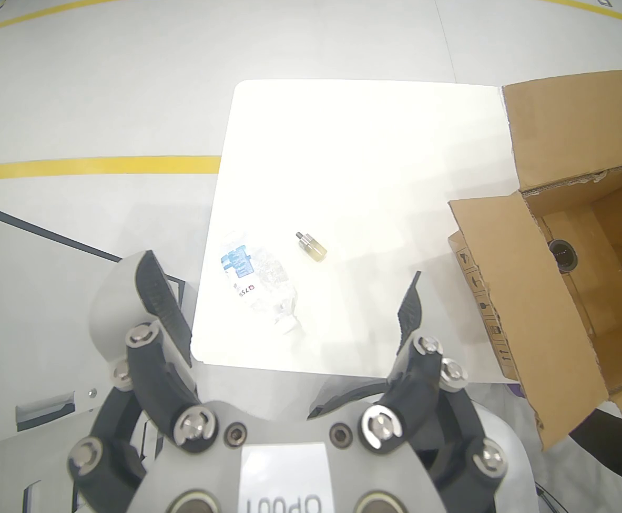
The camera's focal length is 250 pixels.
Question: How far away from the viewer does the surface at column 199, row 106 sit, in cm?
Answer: Roughly 128.1 centimeters.

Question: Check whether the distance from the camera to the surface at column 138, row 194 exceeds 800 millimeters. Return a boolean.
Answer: True

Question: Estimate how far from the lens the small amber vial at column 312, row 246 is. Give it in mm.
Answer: Depth: 427 millimeters.

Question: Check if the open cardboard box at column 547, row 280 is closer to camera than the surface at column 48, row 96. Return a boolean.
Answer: True

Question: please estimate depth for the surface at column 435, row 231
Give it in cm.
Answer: The surface at column 435, row 231 sits about 45.2 centimeters away.

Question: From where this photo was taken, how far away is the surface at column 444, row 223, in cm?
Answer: Roughly 45.6 centimeters.

